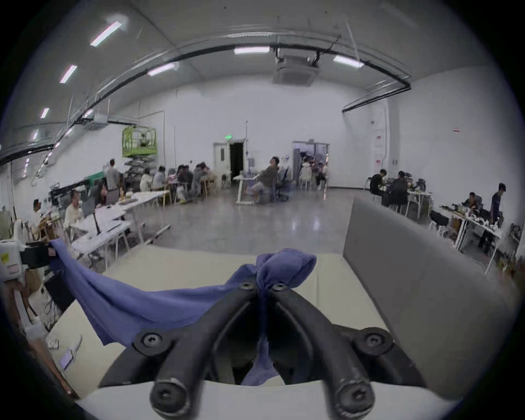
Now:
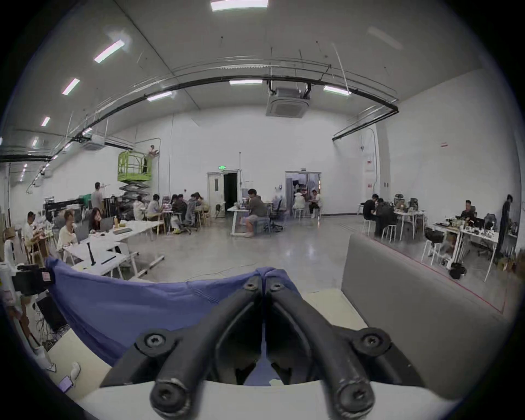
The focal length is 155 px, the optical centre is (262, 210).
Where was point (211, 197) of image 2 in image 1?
[217, 167]
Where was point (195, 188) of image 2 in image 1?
[201, 159]
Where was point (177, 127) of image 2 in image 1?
[181, 99]
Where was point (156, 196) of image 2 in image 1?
[162, 168]
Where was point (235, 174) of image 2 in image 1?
[241, 143]
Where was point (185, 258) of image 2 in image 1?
[191, 226]
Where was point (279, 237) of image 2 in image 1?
[285, 206]
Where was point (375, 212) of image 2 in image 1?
[382, 187]
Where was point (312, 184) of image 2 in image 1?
[319, 157]
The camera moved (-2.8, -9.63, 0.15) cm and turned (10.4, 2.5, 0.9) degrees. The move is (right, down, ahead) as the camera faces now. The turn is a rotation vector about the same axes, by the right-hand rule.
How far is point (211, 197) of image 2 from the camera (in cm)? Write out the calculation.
Match in image 1: (217, 167)
Lens distortion: small
With the camera's turn undone = (217, 167) rotated by (-10.4, -2.5, -0.9) degrees = (211, 197)
Parallax in x = 211 − 211 = 0 px, too small to triangulate
Depth ≈ 678.7 cm
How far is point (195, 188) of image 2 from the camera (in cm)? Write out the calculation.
Match in image 1: (201, 159)
Lens distortion: small
With the camera's turn undone = (201, 159) rotated by (-10.4, -2.5, -0.9) degrees = (195, 189)
Parallax in y = 189 − 188 = 1 px, too small to triangulate
Depth ≈ 664.5 cm
